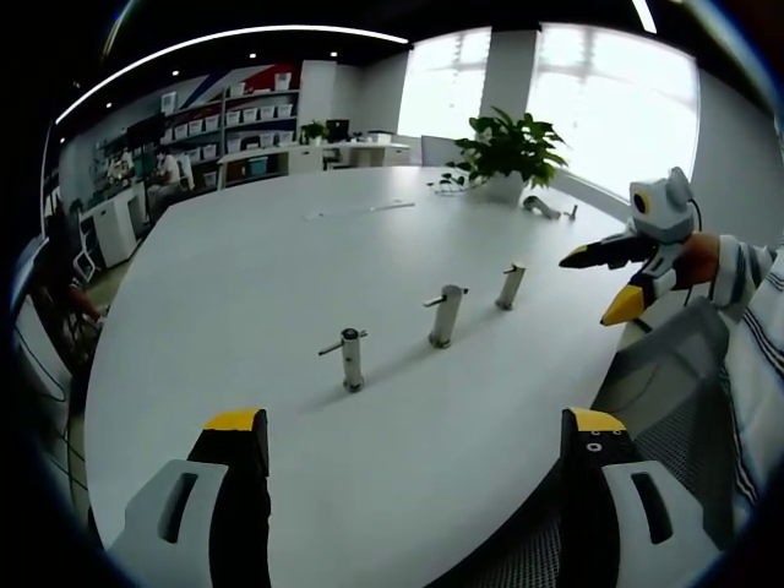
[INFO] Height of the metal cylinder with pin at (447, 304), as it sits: 6.5 cm.
